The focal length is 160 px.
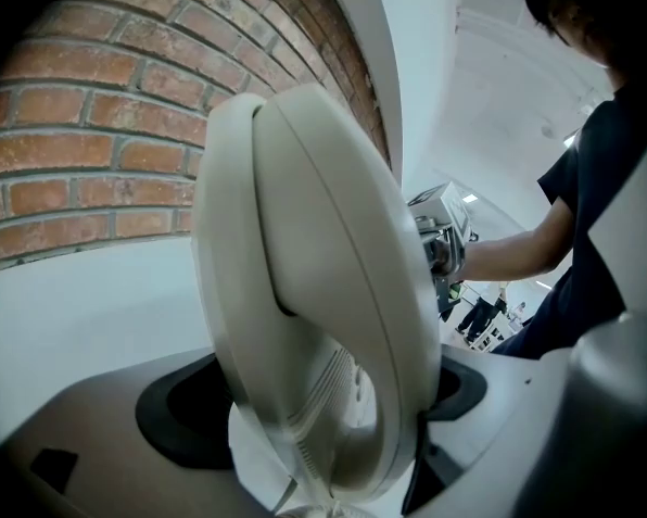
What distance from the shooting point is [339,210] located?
0.159 feet

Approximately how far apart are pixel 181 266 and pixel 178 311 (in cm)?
8.3

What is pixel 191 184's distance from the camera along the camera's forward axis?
249 mm

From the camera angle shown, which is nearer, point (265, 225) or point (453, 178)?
point (265, 225)

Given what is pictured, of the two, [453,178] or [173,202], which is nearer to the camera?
[173,202]

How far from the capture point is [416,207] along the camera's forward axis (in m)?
0.19

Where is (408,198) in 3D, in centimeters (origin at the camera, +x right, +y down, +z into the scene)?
(133.1, -95.5, 234.3)

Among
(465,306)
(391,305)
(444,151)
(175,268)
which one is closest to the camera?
(391,305)

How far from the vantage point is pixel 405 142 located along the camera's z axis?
0.83 meters

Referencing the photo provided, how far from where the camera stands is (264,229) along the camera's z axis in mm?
59

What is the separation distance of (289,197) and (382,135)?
3.697 feet

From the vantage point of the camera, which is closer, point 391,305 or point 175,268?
point 391,305

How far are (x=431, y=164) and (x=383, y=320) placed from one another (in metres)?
3.04

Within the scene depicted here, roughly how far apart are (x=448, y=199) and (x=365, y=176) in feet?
0.57

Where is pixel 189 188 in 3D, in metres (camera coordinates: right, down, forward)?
(-0.256, -0.139, 0.249)

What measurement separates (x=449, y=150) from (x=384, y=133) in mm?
2193

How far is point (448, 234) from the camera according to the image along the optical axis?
6.02 inches

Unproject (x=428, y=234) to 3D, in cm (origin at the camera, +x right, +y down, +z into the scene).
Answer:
(11.2, -2.7, 16.0)

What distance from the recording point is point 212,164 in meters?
0.05

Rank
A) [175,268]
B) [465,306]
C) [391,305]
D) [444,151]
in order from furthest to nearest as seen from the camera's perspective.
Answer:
[465,306], [444,151], [175,268], [391,305]

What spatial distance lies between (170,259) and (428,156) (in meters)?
3.15

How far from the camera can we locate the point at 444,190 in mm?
157

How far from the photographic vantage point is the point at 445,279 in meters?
0.18
